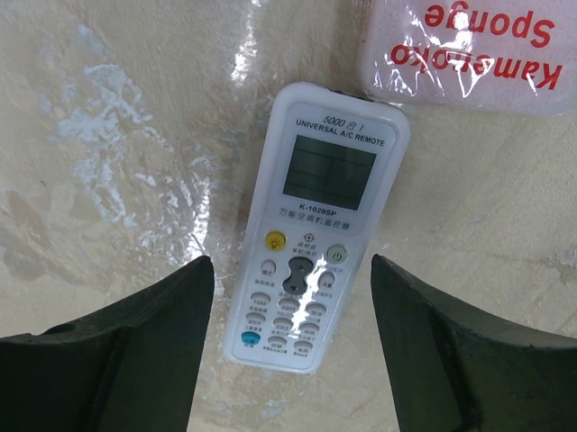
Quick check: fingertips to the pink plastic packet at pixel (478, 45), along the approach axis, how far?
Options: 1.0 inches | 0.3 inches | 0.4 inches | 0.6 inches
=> 1.0 inches
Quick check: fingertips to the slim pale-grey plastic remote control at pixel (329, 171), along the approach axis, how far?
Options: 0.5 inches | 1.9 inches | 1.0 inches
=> 0.5 inches
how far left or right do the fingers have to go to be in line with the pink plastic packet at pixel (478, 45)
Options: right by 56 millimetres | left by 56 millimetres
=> right by 56 millimetres
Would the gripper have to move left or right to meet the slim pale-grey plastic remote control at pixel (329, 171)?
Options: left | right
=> right
